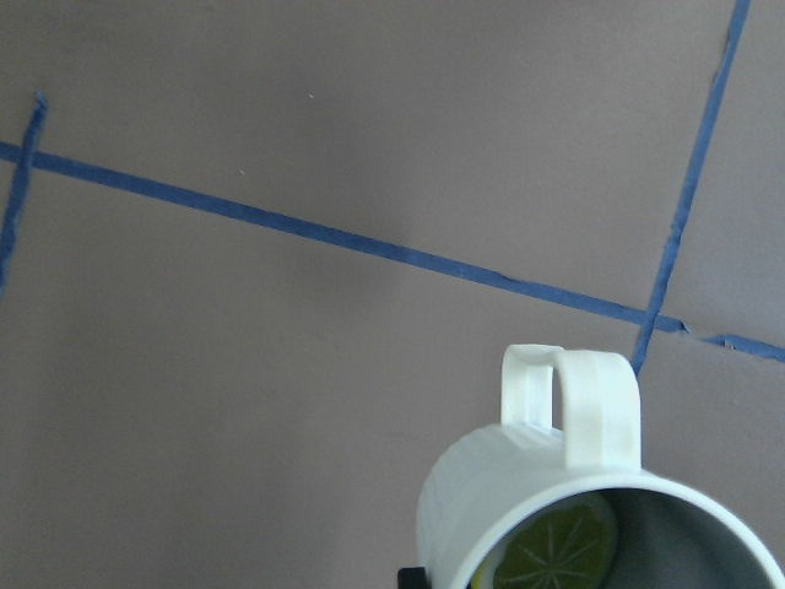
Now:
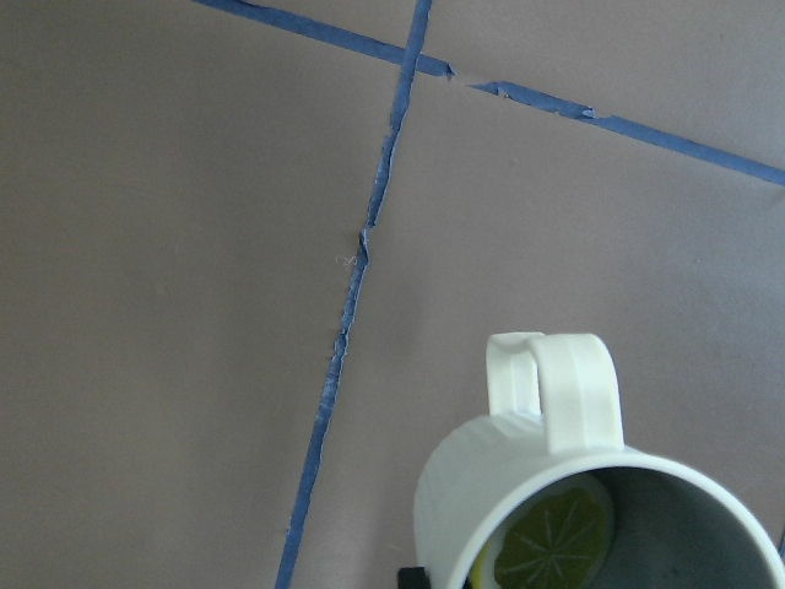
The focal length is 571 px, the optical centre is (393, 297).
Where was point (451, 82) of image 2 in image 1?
[684, 337]
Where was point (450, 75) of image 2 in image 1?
[683, 331]
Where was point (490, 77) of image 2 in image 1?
[717, 331]
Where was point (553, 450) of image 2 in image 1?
moved
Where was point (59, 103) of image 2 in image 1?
[355, 368]
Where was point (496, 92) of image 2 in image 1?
[722, 344]
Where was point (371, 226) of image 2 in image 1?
hidden
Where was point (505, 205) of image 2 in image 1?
[725, 441]
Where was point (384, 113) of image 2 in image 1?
hidden
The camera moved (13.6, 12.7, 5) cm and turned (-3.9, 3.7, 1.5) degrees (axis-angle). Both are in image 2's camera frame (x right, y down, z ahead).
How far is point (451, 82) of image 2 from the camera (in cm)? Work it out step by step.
Match in image 1: (684, 337)
Lens distortion: small
Corrected for the turn = (684, 337) rotated by (3.9, -3.7, -1.5) degrees = (639, 291)
Disparity in y = 291 − 82 = 209 px
Pixels from centre = 291 − 297 = -6 px
Depth = (focal length × move down − pixels from centre × move ahead) ÷ disparity = (571 × 12.7 − (-6) × 5) ÷ 209 = (7251.7 − (-30)) ÷ 209 = 7281.7 ÷ 209 = 34.8 cm
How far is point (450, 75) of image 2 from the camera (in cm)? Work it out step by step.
Match in image 1: (683, 331)
Lens distortion: small
Corrected for the turn = (683, 331) rotated by (3.9, -3.7, -1.5) degrees = (638, 285)
Disparity in y = 285 − 75 = 210 px
Pixels from centre = 285 − 297 = -12 px
Depth = (focal length × move down − pixels from centre × move ahead) ÷ disparity = (571 × 12.7 − (-12) × 5) ÷ 210 = (7251.7 − (-60)) ÷ 210 = 7311.7 ÷ 210 = 34.8 cm
